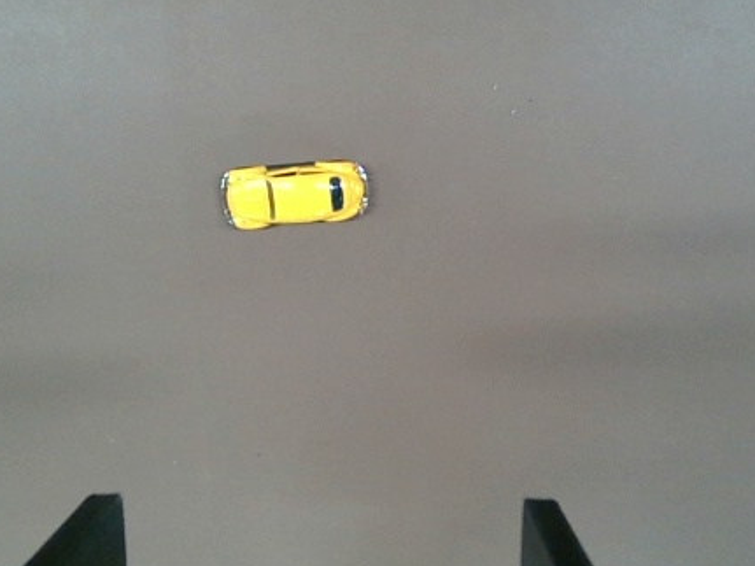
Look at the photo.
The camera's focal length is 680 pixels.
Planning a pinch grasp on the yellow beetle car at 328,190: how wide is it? 45 mm.
